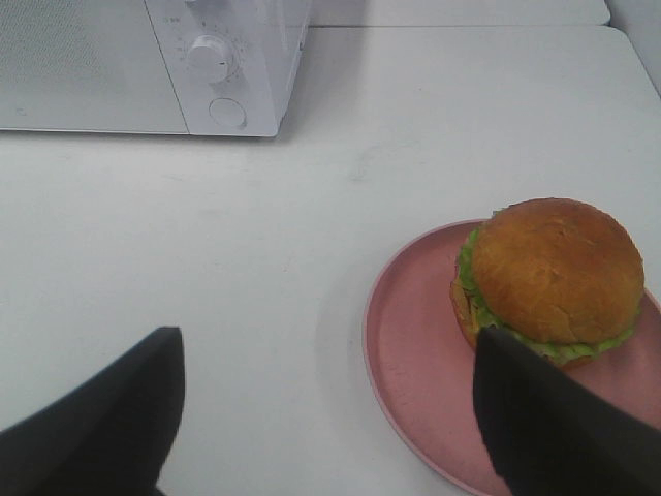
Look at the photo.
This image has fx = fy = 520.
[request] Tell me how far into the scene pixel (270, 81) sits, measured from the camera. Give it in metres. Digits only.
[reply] 0.480
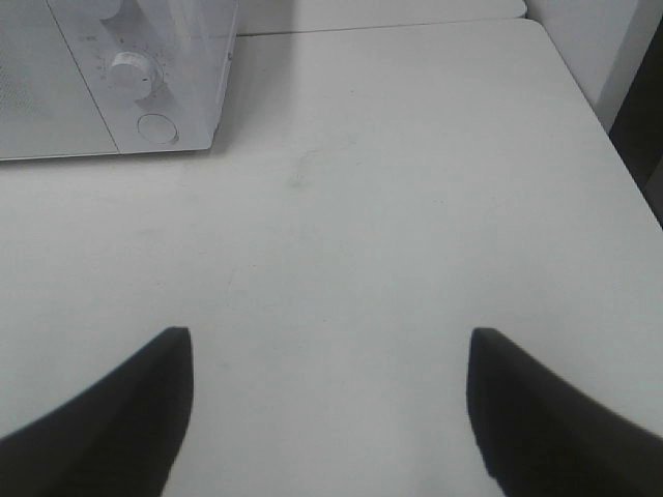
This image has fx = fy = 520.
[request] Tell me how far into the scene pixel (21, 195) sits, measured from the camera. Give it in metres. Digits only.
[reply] 0.515
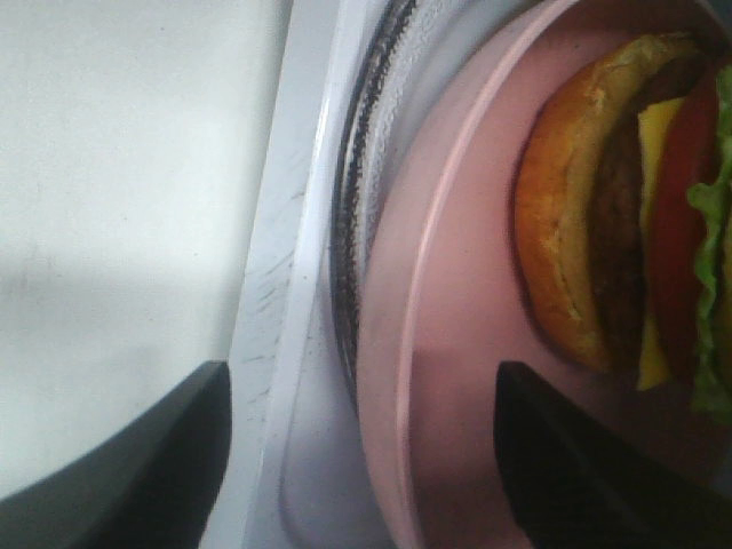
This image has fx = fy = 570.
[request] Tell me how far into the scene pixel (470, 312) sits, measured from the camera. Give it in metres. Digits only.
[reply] 0.176
